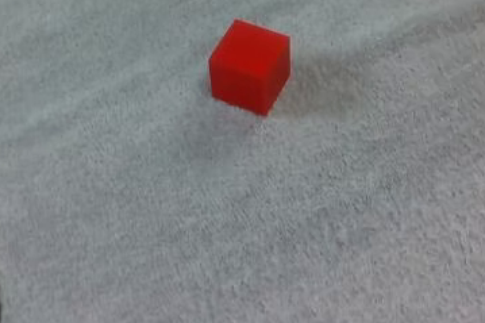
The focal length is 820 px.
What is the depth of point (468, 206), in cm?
48.0
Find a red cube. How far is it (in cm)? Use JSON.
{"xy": [250, 62], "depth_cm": 50.7}
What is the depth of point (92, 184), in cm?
50.1
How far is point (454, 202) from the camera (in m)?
0.48
